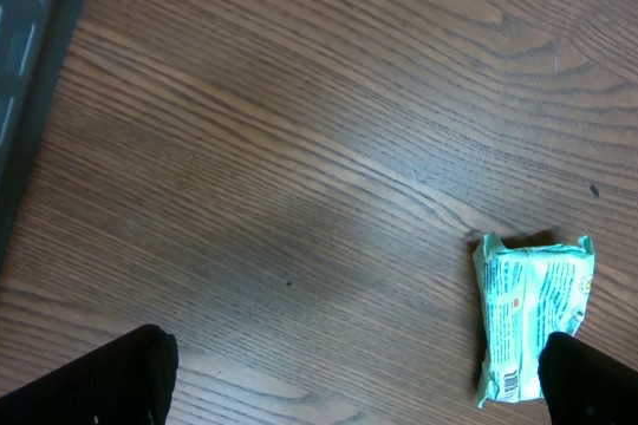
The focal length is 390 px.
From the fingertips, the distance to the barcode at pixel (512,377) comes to 0.202m.
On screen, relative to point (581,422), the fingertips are higher.
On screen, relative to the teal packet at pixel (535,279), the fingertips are lower.
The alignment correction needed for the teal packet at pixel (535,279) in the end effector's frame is 0.114m right and 0.069m down.
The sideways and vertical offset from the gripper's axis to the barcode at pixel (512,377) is 0.104m right and 0.135m down.
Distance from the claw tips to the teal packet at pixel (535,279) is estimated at 0.183m.
